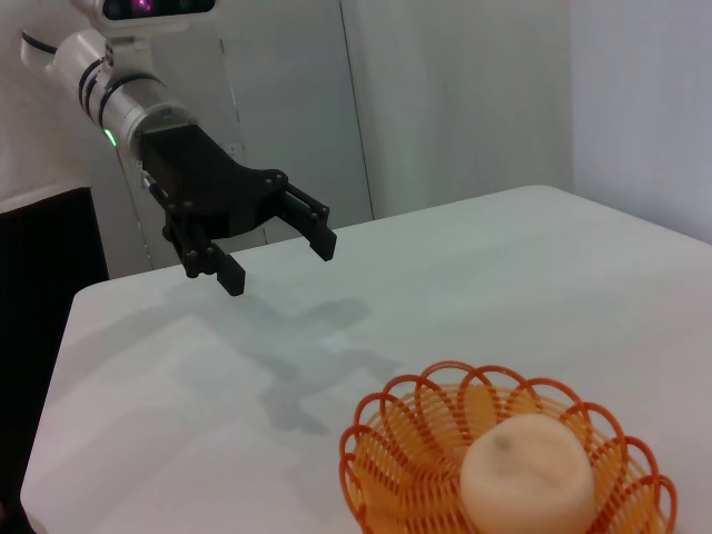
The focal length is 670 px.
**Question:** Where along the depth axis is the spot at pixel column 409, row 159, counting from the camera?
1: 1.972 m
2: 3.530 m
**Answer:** 1

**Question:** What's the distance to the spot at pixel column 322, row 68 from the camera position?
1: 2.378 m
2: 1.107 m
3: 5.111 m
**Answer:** 1

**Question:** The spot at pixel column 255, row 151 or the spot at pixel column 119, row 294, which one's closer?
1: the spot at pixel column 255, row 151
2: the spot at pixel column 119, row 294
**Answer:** 2

